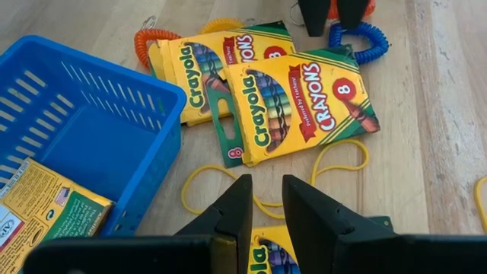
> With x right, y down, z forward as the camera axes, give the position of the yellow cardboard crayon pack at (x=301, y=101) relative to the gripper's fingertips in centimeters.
(2.8, -4.5, 5.9)
